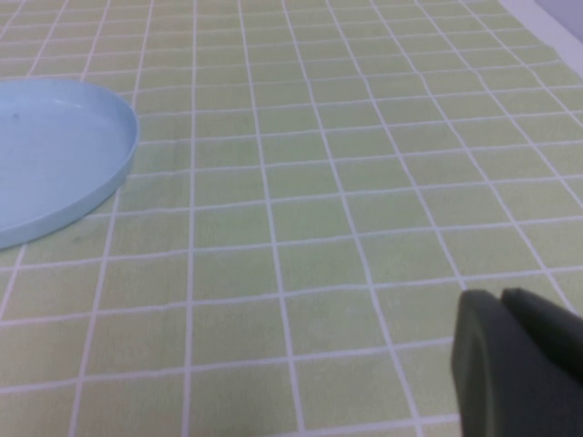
Input: distance camera the spot at pixel column 507, row 209
[m]
Output: ~0.367 m.
Input: Between the spot at pixel column 518, row 146 and the spot at pixel column 518, row 23, what's the distance in m?
Output: ~0.256 m.
Input: Give the depth of the spot at pixel column 138, row 259 relative to the camera. [m]
Output: ~0.336 m.
Input: The spot at pixel column 518, row 146 — depth in m?
Output: ~0.425 m.
